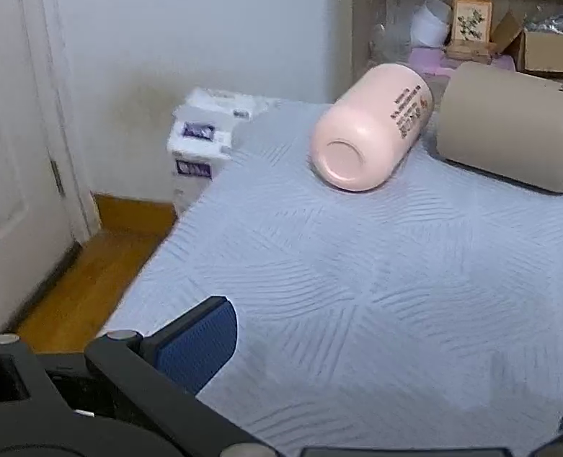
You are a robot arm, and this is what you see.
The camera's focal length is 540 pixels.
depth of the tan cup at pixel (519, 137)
32.6 cm
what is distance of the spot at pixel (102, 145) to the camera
144.2 cm
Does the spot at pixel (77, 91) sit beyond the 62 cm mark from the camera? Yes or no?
yes
